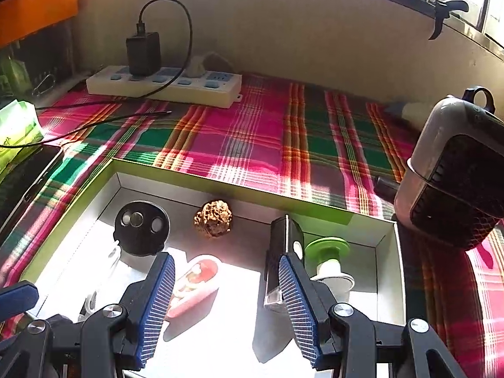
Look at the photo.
**Question:** If someone viewed this photo upside down, would the round walnut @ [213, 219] look higher than the white power strip to them?
**Answer:** Yes.

**Question:** If you cropped rows off the top of the photo one at a time, which of the round walnut or the white power strip would disappear first?
**Answer:** The white power strip.

**Question:** To touch the white power strip, would the camera have to travel farther than the round walnut is from it?
**Answer:** Yes.

